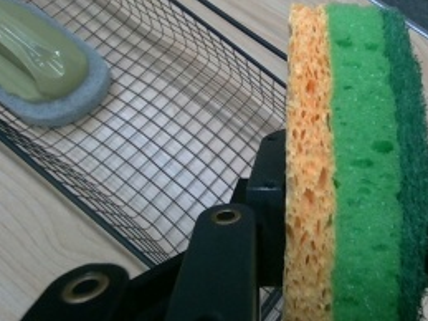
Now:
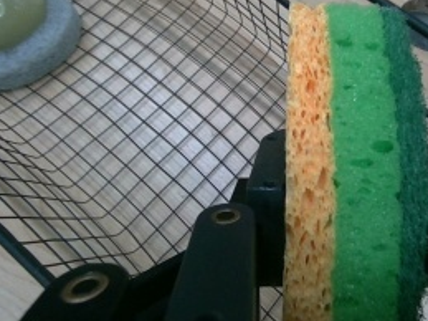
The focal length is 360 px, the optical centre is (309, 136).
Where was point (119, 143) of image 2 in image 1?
[144, 164]
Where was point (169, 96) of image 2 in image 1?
[179, 129]
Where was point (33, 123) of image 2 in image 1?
[79, 150]
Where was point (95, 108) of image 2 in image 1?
[124, 138]
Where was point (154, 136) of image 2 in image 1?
[169, 158]
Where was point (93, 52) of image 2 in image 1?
[120, 96]
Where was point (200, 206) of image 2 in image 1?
[205, 207]
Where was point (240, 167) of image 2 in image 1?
[232, 180]
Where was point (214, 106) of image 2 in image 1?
[212, 136]
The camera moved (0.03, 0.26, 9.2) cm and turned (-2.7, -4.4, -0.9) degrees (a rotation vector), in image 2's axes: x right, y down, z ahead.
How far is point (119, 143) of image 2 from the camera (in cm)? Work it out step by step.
Match in image 1: (144, 164)
Lens distortion: small
Corrected for the turn = (144, 164) rotated by (2.7, 4.4, 0.9) degrees = (176, 144)
Disparity in x = 176 - 119 = 57 px
Pixels from centre = 176 - 309 = -133 px
Depth = (focal length · move right - pixels from centre · move ahead) / disparity = (360 · 0.03 - (-133) · 9.2) / 57 = (10.8 - (-1223.6)) / 57 = 1234.4 / 57 = 21.7 cm
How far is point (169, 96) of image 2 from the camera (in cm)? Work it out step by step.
Match in image 1: (179, 129)
Lens distortion: small
Corrected for the turn = (179, 129) rotated by (2.7, 4.4, 0.9) degrees = (209, 111)
Disparity in x = 209 - 169 = 40 px
Pixels from centre = 209 - 309 = -100 px
Depth = (focal length · move right - pixels from centre · move ahead) / disparity = (360 · 0.03 - (-100) · 9.2) / 40 = (10.8 - (-920)) / 40 = 930.8 / 40 = 23.3 cm
